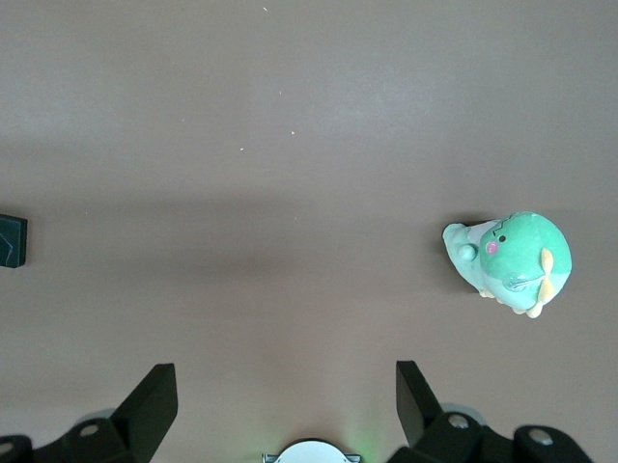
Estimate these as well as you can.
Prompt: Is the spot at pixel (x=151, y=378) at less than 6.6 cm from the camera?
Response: no

